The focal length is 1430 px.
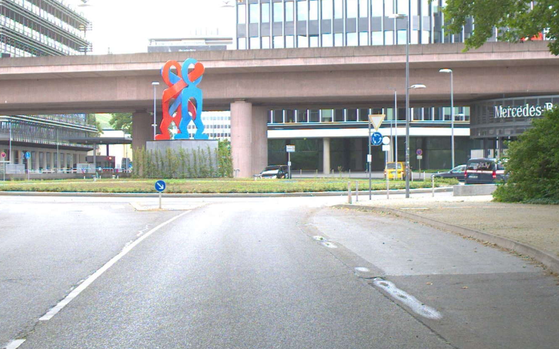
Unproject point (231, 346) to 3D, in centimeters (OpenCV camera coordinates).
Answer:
(-41, 147, 1234)

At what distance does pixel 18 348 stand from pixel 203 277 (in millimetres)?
8466

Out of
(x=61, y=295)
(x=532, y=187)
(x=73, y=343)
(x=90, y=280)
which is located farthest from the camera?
(x=532, y=187)

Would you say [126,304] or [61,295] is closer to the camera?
[126,304]

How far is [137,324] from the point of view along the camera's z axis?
14.0 m

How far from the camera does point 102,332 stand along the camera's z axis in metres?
13.1

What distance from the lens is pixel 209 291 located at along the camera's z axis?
1790cm

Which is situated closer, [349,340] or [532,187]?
[349,340]

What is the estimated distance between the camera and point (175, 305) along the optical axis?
16.1 meters

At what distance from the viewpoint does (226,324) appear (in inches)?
558

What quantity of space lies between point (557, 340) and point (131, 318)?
13.9 feet

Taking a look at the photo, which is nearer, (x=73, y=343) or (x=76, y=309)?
(x=73, y=343)

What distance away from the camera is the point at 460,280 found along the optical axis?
20270 millimetres

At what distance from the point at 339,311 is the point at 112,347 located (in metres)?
4.32

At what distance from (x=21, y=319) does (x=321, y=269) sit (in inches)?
342

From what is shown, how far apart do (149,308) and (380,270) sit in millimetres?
7583

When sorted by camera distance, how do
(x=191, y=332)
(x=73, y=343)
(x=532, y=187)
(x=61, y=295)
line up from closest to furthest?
(x=73, y=343) < (x=191, y=332) < (x=61, y=295) < (x=532, y=187)

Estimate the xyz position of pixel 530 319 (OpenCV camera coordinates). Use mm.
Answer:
(2628, 1508, 15076)

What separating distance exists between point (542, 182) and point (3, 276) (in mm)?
35299

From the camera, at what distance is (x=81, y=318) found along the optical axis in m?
14.3

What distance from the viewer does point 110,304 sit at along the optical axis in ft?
52.4

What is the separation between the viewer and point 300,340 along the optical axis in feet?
42.9

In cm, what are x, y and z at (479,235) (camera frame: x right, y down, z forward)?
(440, 134, 3170)
